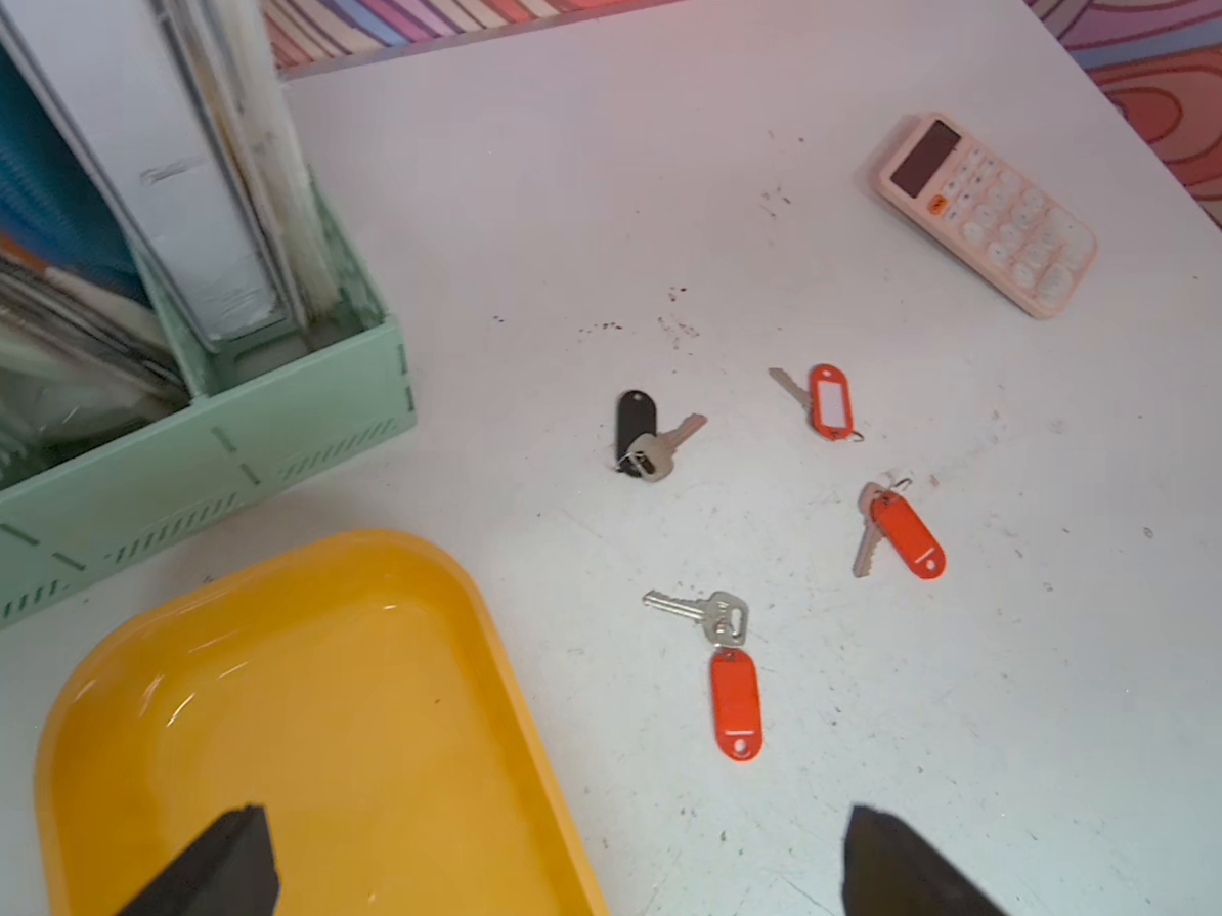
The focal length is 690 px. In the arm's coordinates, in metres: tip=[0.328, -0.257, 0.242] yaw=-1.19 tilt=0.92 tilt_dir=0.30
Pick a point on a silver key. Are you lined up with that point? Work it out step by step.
Silver key: pixel (654, 446)
Going straight down, the gripper lands at: (495, 826)
Error right in the picture ≈ 0.081 m
Error up in the picture ≈ 0.175 m
Picture right, in the arm's axes = (cos(yaw), sin(yaw)) = (cos(-1.19), sin(-1.19)) = (0.372, -0.928)
Picture up, in the arm's axes = (-sin(yaw), cos(yaw)) = (0.928, 0.372)
Move = error right * picture right + error up * picture up = 0.081 * (0.372, -0.928) + 0.175 * (0.928, 0.372) = (0.193, -0.010) m
Goal = tip + move = (0.328, -0.257) + (0.193, -0.010) = (0.521, -0.267) m
Distance to move = sqrt(0.193^2 + (-0.010)^2) = 0.193 m
Lined up (within 0.02 m)? 0.193 >= 0.02, so no
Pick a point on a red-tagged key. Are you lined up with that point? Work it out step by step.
Red-tagged key: pixel (736, 686)
Going straight down, the gripper lands at: (495, 826)
Error right in the picture ≈ 0.115 m
Error up in the picture ≈ 0.058 m
Picture right, in the arm's axes = (cos(yaw), sin(yaw)) = (cos(-1.19), sin(-1.19)) = (0.372, -0.928)
Picture up, in the arm's axes = (-sin(yaw), cos(yaw)) = (0.928, 0.372)
Move = error right * picture right + error up * picture up = 0.115 * (0.372, -0.928) + 0.058 * (0.928, 0.372) = (0.097, -0.085) m
Goal = tip + move = (0.328, -0.257) + (0.097, -0.085) = (0.425, -0.342) m
Distance to move = sqrt(0.097^2 + (-0.085)^2) = 0.129 m
Lined up (within 0.02 m)? 0.129 >= 0.02, so no
